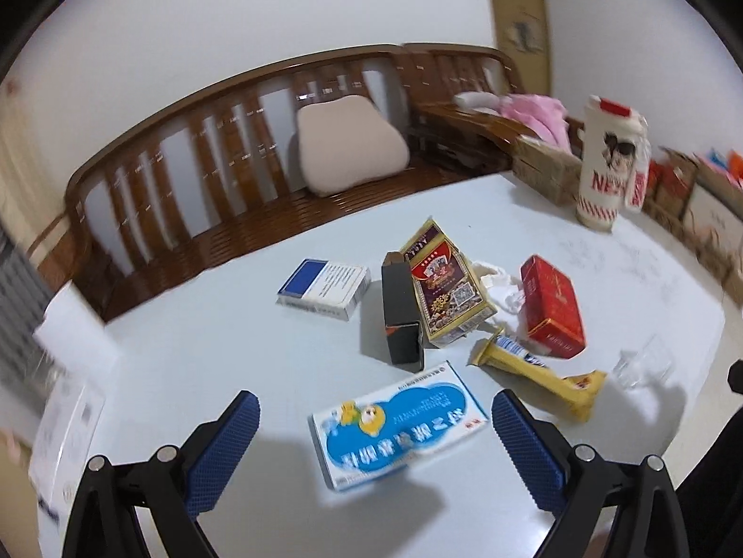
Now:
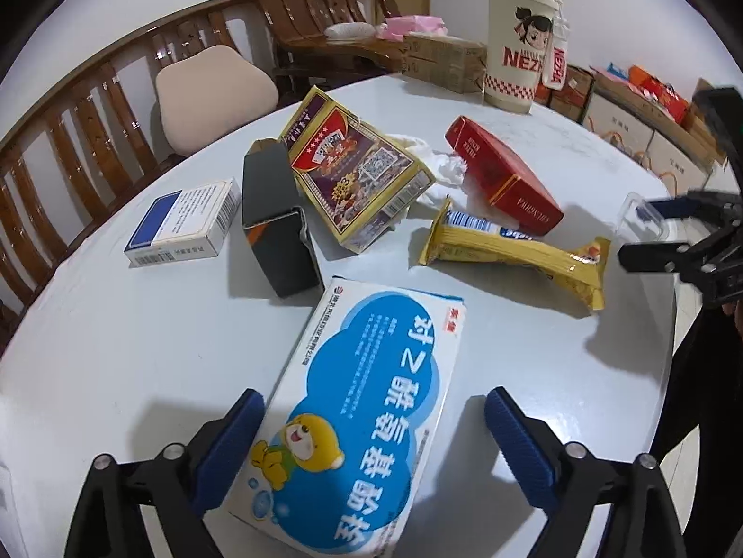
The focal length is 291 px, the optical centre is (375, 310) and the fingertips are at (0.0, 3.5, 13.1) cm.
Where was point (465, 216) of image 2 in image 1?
[507, 341]
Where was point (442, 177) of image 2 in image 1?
[506, 305]
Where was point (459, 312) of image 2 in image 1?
[477, 421]
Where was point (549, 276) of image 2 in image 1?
[550, 392]
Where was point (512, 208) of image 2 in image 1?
[543, 339]
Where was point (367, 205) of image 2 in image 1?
[450, 322]
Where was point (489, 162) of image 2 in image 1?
[537, 303]
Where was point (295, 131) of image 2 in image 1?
[415, 248]
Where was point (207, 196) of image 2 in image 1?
[347, 274]
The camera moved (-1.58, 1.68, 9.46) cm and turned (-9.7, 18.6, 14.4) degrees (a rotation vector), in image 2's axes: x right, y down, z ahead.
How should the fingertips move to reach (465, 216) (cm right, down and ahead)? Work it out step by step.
Match in image 1: (507, 341)
Lens distortion: too large to triangulate
Depth by eye: about 13.8 cm
Right of the camera: about 4.6 cm
Down from the camera: about -4.8 cm
Offset = (right, down, depth) - fingertips = (4.6, -4.8, 13.8) - (0.0, 3.5, 13.1) = (4.6, -8.3, 0.7) cm
If I closed now, would that point be between the fingertips? no
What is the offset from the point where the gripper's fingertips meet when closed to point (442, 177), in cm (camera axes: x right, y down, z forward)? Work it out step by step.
Match in image 1: (506, 305)
Lens distortion: too large to triangulate
Depth by eye: about 16.1 cm
Right of the camera: about 4.1 cm
Down from the camera: about -8.1 cm
Offset = (right, down, depth) - fingertips = (4.1, -8.1, 16.1) - (0.0, 3.5, 13.1) = (4.1, -11.6, 3.0) cm
If I closed now, would that point be between the fingertips? no
